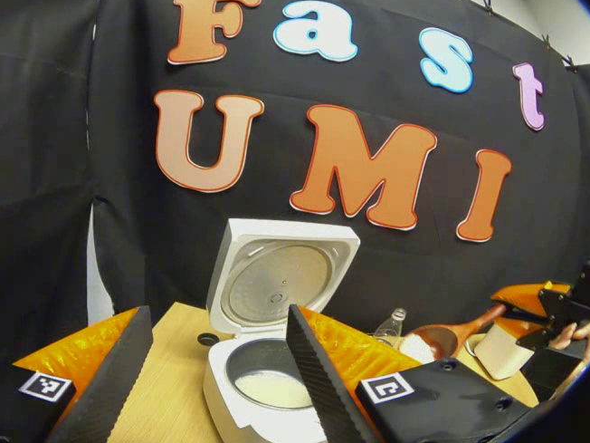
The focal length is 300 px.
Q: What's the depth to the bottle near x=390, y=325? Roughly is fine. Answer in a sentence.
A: Measured from the camera, the bottle near x=390, y=325 is 0.59 m away.
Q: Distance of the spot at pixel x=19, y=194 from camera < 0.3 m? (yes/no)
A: no
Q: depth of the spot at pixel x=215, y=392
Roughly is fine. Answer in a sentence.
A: The camera depth at the spot at pixel x=215, y=392 is 0.37 m.
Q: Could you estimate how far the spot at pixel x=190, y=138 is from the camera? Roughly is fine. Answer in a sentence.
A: From where the picture was taken, the spot at pixel x=190, y=138 is about 0.74 m away.
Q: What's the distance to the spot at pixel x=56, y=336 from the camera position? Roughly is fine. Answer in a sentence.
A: In camera coordinates, the spot at pixel x=56, y=336 has a depth of 0.65 m.
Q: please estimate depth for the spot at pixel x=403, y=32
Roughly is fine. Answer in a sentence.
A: In camera coordinates, the spot at pixel x=403, y=32 has a depth of 0.65 m.
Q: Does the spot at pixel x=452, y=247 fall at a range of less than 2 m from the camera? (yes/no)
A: yes
